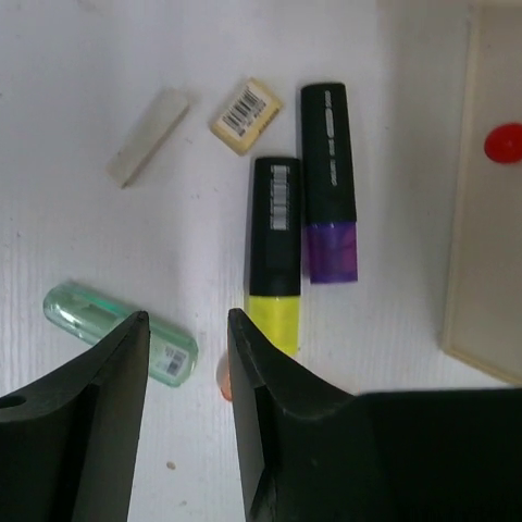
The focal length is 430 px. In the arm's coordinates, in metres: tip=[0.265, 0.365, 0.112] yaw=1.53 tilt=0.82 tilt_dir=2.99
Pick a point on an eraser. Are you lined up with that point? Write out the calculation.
Eraser: at (256, 106)
Spot straight below the gripper: (176, 290)
Offset right in the picture ≈ 0.041 m
Offset up in the picture ≈ 0.095 m
Picture right, in the arm's axes = (cos(yaw), sin(yaw)) = (cos(1.53), sin(1.53)) = (0.041, 0.999)
Picture up, in the arm's axes = (-sin(yaw), cos(yaw)) = (-0.999, 0.041)
Move = offset right * picture right + offset up * picture up = 0.041 * (0.041, 0.999) + 0.095 * (-0.999, 0.041) = (-0.093, 0.045) m
New position = tip + move = (0.265, 0.365) + (-0.093, 0.045) = (0.172, 0.410) m
Distance to move = sqrt((-0.093)^2 + 0.045^2) = 0.103 m
Lined up (within 0.02 m)? 0.103 >= 0.02, so no
